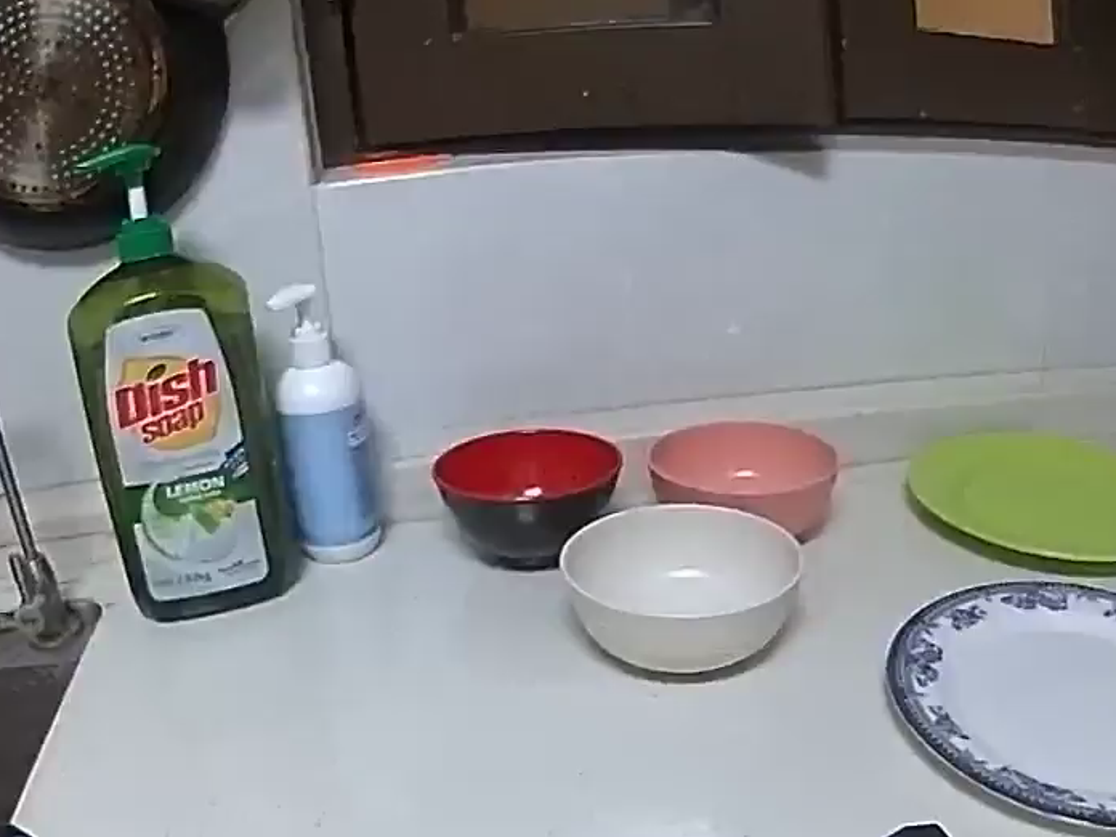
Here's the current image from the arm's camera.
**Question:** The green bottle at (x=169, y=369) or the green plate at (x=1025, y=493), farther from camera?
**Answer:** I think the green plate.

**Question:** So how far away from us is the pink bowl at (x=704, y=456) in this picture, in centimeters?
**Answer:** The camera is 66.9 cm from the pink bowl at (x=704, y=456).

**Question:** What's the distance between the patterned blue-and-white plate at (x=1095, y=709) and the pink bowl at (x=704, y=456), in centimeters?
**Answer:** About 32.6 cm.

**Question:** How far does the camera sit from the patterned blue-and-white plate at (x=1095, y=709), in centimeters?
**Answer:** Depth: 41.8 cm.

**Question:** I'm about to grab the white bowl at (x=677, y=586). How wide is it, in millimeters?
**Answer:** 124 mm

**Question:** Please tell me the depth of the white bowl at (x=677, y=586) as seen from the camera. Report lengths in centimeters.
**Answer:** 55.6 cm.

